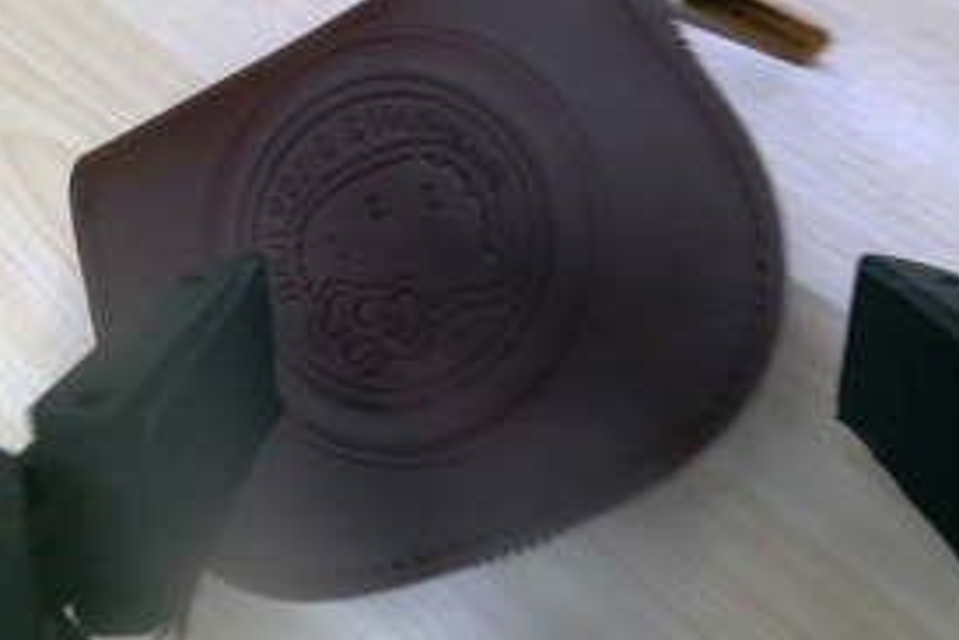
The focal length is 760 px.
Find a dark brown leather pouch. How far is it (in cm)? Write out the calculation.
Position in the image: (449, 302)
Endpoints: (309, 34), (575, 523)
Size in pixels = √((575 - 309)² + (523 - 34)²) = 557 px
Real size ≈ 8.4 cm
Distance from the camera = focal length × real size / size in pixels = 760 × 8.4 / 557 = 11.5 cm
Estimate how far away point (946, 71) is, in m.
0.119
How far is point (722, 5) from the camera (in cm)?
12.1
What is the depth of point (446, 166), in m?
0.111
